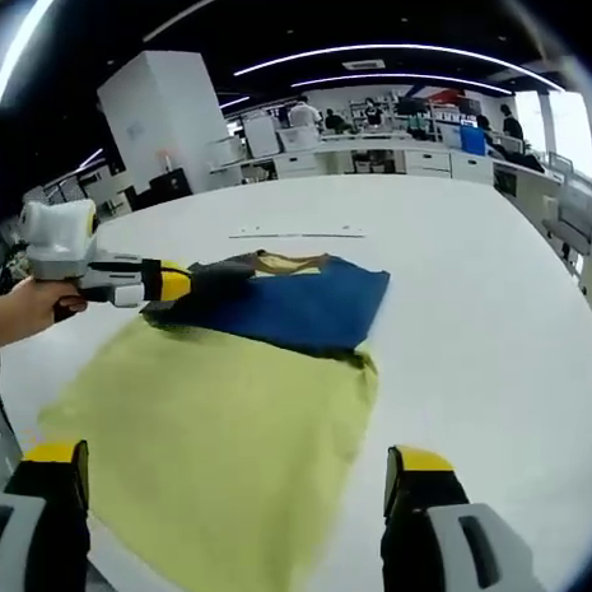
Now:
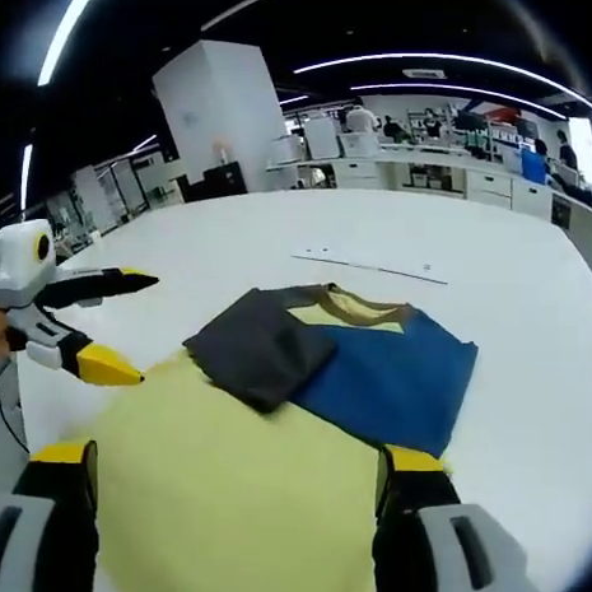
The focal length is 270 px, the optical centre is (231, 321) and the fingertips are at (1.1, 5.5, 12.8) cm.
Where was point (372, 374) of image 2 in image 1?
[294, 304]
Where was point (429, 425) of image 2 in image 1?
[344, 330]
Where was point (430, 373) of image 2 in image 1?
[344, 296]
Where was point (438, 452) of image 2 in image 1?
[354, 344]
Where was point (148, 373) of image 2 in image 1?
[111, 341]
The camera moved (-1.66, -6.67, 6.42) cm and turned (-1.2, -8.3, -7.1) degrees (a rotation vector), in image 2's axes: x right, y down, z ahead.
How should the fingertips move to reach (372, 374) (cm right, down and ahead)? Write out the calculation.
Same point in image 1: (294, 304)
Lens distortion: too large to triangulate
Estimated depth ≈ 23.4 cm
Right of the camera ≈ 13.7 cm
Down from the camera ≈ 5.2 cm
From the fingertips = (right, down, depth) - fingertips = (13.7, 5.2, 23.4) - (1.1, 5.5, 12.8) = (12.6, -0.3, 10.6) cm
If I closed now, would that point be between the fingertips? no
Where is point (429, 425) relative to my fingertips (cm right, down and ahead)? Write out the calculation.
Same point in image 1: (344, 330)
Lens distortion: too large to triangulate
Estimated depth ≈ 16.7 cm
Right of the camera ≈ 16.5 cm
Down from the camera ≈ 8.7 cm
From the fingertips = (right, down, depth) - fingertips = (16.5, 8.7, 16.7) - (1.1, 5.5, 12.8) = (15.4, 3.2, 3.9) cm
If I closed now, would that point be between the fingertips? no
